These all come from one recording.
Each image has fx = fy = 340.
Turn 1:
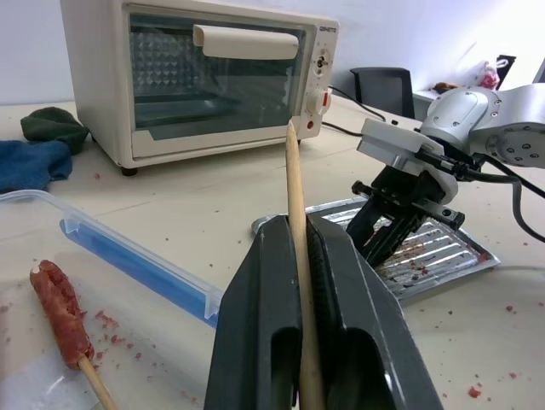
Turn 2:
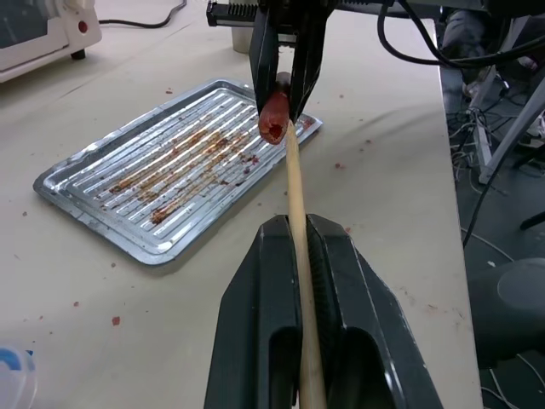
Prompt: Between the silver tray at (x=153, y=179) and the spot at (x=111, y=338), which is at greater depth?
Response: the silver tray at (x=153, y=179)

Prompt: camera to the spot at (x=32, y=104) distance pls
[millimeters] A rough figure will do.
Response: 368 mm

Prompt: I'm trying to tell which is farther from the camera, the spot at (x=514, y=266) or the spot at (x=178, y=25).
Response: the spot at (x=178, y=25)

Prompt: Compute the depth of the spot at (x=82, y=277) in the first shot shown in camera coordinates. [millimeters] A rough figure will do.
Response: 267 mm

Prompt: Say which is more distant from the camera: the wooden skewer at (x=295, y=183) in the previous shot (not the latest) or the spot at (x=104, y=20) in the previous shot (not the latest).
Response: the spot at (x=104, y=20) in the previous shot (not the latest)

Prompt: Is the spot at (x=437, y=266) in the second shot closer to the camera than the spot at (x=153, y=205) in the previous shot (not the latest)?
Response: yes

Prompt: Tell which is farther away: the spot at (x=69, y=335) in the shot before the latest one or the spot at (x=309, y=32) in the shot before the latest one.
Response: the spot at (x=309, y=32) in the shot before the latest one

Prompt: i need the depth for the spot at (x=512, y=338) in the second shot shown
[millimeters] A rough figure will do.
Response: 343 mm

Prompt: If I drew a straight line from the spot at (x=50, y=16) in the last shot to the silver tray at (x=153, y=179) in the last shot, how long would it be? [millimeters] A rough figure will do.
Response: 266 mm

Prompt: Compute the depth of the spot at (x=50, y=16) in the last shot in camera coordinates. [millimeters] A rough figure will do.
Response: 374 mm

